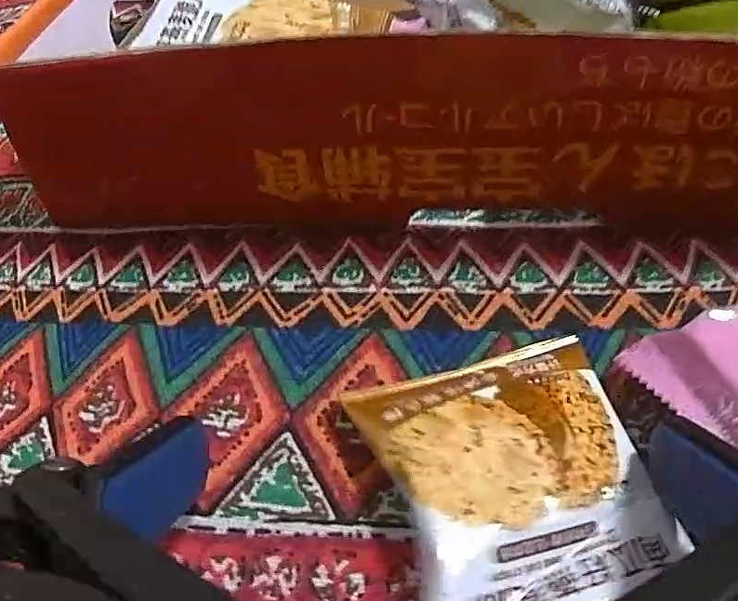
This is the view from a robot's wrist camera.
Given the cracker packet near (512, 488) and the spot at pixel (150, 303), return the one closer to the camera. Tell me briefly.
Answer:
The cracker packet near (512, 488).
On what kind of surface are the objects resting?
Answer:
The objects are resting on a colourful cloth with a geometric pattern.
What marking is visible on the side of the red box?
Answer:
Upside-down East Asian lettering in orange-yellow
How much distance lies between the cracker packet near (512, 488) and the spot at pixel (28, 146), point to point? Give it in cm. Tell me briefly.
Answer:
Close to 17.9 cm.
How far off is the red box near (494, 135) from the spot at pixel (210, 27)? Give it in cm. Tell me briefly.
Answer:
Estimated: 10.0 cm.
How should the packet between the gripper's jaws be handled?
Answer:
It should be grasped gently and without excessive pressure, so that its contents are not crushed.
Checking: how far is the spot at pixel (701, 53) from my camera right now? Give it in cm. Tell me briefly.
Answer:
Somewhere near 15.4 cm.
